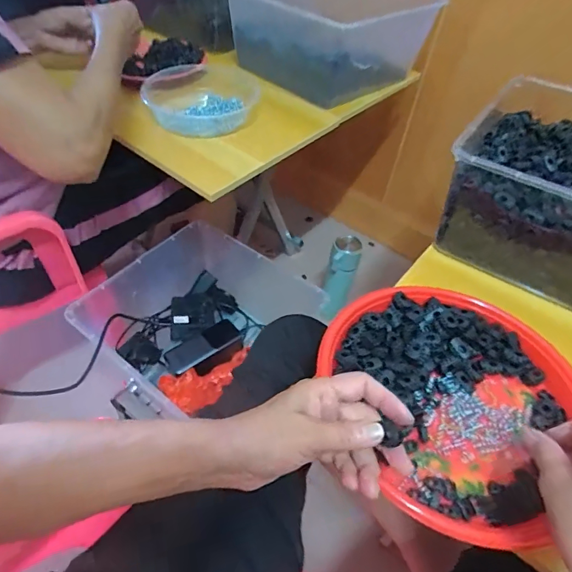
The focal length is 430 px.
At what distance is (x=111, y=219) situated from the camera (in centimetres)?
67.8

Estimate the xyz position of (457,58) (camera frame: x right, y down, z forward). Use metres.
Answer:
(0.382, -0.513, 0.977)

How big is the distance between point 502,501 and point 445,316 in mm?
165

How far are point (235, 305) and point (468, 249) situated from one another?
1.426 ft

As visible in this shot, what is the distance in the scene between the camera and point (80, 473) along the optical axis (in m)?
0.30

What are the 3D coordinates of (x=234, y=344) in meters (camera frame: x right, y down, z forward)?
(-0.088, 0.097, 0.724)

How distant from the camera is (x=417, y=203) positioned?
1.30 meters

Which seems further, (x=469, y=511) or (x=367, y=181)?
(x=367, y=181)

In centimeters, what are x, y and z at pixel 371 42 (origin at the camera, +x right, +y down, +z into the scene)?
(13.4, -38.7, 67.5)

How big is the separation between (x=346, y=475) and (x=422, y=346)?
0.17m

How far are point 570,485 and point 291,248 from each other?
102.6cm

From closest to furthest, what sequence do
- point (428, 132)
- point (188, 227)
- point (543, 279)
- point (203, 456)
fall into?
point (203, 456)
point (543, 279)
point (188, 227)
point (428, 132)

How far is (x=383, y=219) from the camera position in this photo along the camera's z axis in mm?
1370

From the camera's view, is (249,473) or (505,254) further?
(505,254)

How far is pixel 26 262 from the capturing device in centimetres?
60.4

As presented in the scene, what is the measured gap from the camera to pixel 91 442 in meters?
0.30

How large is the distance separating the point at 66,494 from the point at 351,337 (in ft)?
0.92

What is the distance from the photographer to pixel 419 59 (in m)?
0.99

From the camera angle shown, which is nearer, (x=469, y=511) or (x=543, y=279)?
(x=469, y=511)

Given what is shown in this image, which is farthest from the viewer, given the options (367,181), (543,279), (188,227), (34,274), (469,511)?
(367,181)

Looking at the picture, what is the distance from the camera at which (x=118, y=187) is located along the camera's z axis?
0.72m

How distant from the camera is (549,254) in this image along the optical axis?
499mm

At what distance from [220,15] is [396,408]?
86.2 cm
